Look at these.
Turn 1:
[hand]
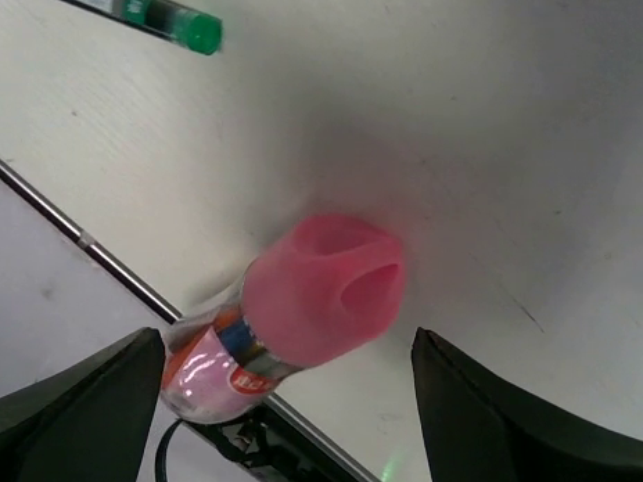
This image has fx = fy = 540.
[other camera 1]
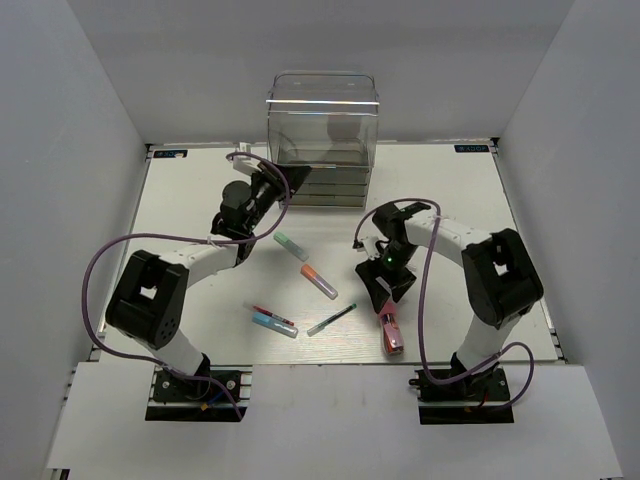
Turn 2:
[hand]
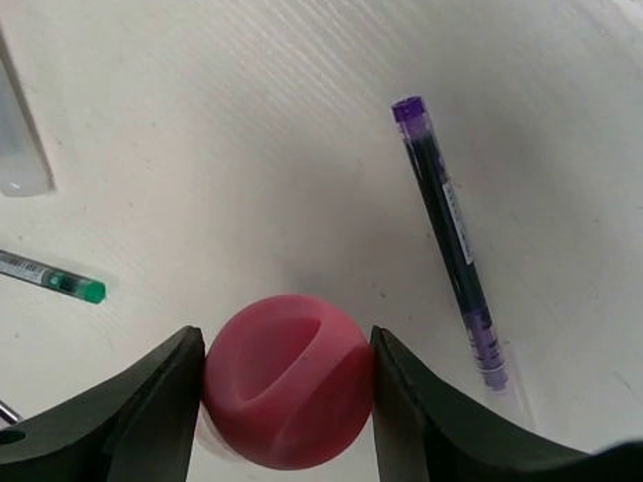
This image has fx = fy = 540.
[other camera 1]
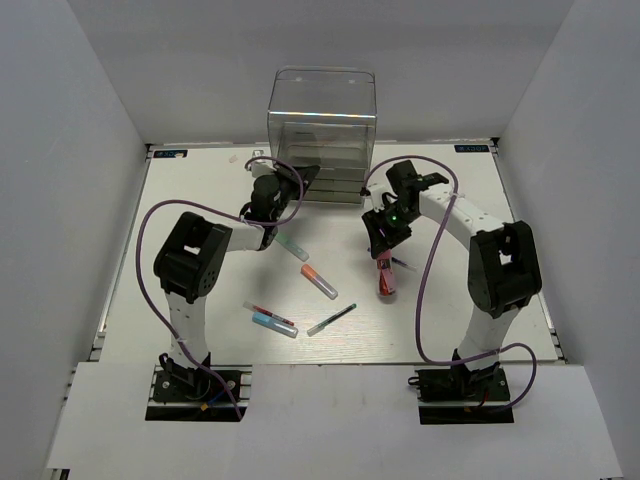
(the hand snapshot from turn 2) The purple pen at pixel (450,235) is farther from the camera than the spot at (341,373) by 2.5 inches.
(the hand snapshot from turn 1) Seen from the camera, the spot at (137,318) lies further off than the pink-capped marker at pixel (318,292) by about 5.5 inches.
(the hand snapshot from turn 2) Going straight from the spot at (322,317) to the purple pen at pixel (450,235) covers 2.9 inches.
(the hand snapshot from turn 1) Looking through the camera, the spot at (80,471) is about 3.6 inches away.
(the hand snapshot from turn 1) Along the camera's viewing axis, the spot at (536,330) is 6.8 inches out.
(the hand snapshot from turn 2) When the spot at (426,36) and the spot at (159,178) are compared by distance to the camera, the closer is the spot at (426,36).
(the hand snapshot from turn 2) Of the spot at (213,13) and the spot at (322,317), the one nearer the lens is the spot at (322,317).
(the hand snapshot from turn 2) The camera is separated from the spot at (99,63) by 7.9 inches.
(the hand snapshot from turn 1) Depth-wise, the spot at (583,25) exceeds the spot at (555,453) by 1.8 inches.
